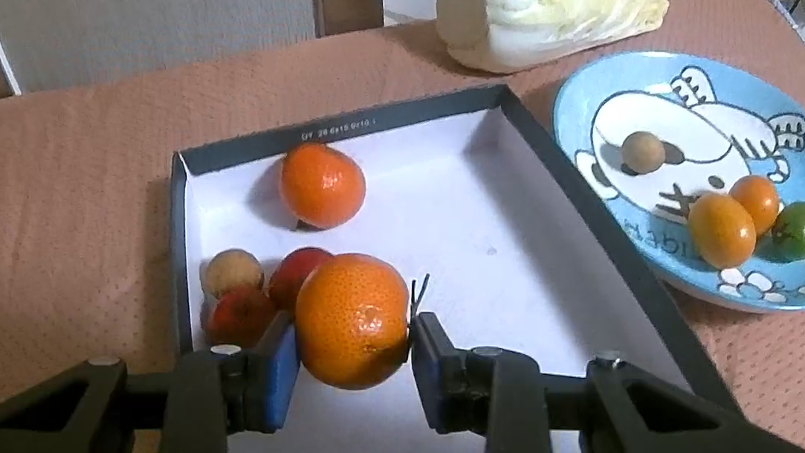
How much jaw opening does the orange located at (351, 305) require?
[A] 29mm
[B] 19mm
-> [A]
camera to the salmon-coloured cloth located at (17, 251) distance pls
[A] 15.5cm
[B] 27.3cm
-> [B]
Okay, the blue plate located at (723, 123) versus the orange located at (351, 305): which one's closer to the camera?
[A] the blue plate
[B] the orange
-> [B]
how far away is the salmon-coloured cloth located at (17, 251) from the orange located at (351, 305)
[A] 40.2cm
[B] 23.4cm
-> [B]
